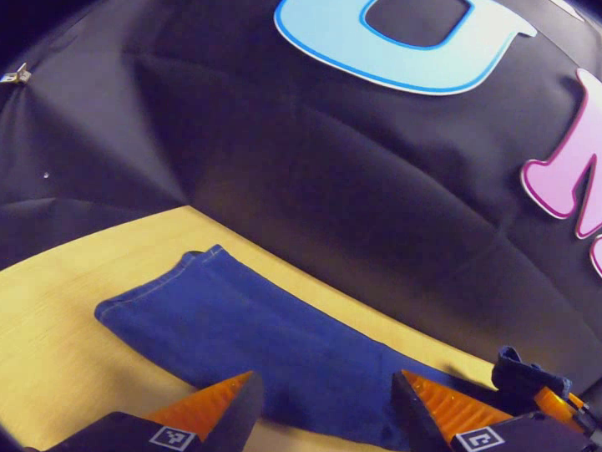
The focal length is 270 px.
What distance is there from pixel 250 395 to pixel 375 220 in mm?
293

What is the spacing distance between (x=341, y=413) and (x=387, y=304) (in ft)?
0.83

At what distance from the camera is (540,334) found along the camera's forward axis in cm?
31.6

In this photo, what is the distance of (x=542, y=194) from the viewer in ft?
0.77

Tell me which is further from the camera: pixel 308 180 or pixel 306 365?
pixel 308 180

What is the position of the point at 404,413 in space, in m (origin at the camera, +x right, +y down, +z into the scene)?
(0.048, 0.102, 0.091)

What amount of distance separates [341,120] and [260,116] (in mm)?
110

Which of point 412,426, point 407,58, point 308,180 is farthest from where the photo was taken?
point 308,180

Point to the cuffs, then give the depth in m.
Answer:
(203,256), 0.362 m

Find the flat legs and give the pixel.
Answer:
(245, 327)

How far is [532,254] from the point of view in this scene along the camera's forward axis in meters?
0.28

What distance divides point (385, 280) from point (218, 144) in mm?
354

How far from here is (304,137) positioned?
325mm

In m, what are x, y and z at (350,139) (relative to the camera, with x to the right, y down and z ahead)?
(0.056, -0.120, 0.303)

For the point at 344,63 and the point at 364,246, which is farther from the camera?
the point at 364,246

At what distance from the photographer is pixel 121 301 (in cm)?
22.6

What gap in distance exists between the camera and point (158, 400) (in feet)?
0.50

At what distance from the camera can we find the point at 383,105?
268 mm

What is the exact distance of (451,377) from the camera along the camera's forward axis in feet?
1.09
